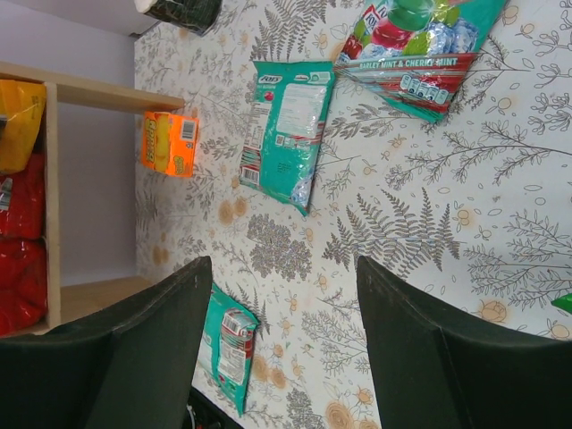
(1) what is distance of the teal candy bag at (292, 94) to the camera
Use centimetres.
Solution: About 41.2 centimetres
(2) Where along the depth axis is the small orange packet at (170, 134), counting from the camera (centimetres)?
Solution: About 59.5 centimetres
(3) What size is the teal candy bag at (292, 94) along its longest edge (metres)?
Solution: About 0.165 metres
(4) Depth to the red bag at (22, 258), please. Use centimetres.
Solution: About 51.3 centimetres
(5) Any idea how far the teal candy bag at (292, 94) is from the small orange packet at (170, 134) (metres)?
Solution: About 0.274 metres
